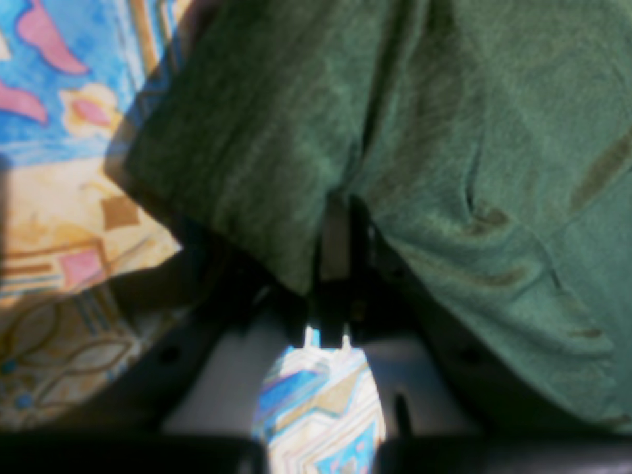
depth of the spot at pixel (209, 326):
7.1 centimetres
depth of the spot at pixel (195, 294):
9.2 centimetres
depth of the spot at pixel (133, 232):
8.7 centimetres
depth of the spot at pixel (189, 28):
8.8 centimetres
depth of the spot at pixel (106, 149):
8.2 centimetres
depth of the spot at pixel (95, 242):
8.3 centimetres
